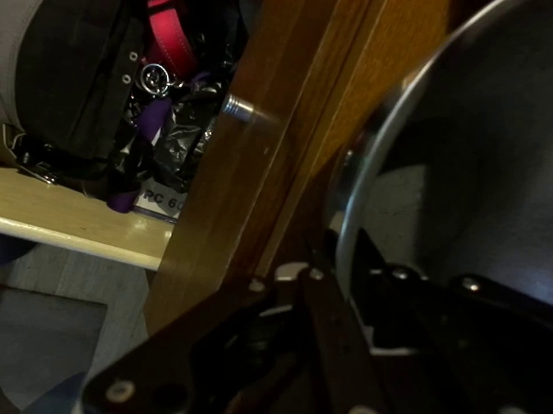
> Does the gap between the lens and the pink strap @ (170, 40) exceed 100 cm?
No.
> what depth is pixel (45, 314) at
123.9 cm.
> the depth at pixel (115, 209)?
43.8 cm.
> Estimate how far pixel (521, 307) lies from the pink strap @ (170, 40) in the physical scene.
38.0 cm.
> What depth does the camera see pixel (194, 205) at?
30.7 cm.
